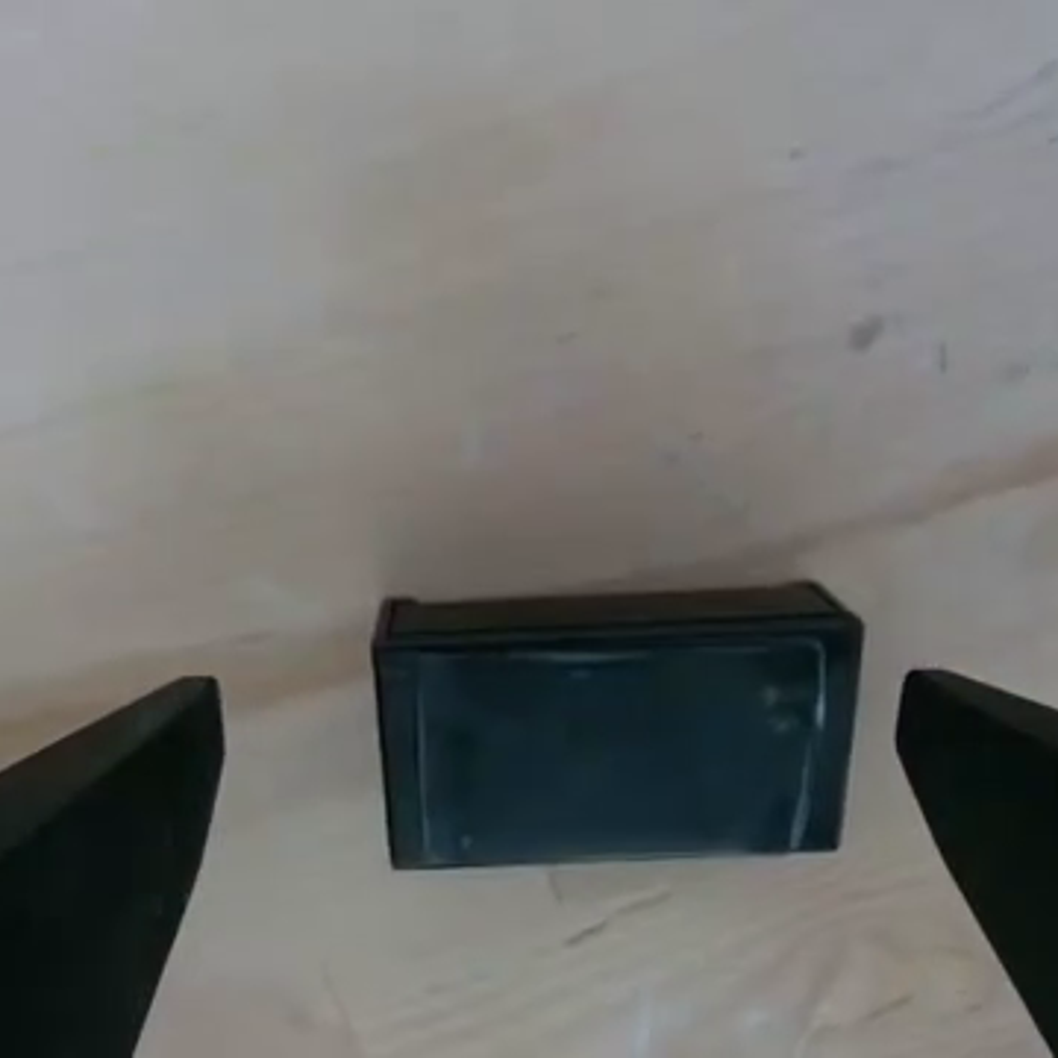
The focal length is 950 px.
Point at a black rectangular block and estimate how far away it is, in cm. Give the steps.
Pixel: (615, 733)
Opposite edges: (381, 736), (853, 716)
Size in pixels = sqrt((853 - 381)^2 + (736 - 716)^2) = 472 px
Actual size ≈ 6.2 cm
Distance = focal length * actual size / size in pixels = 950 * 6.2 / 472 = 12.5 cm
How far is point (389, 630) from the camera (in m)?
0.125
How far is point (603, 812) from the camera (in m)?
0.129
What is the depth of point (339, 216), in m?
0.119
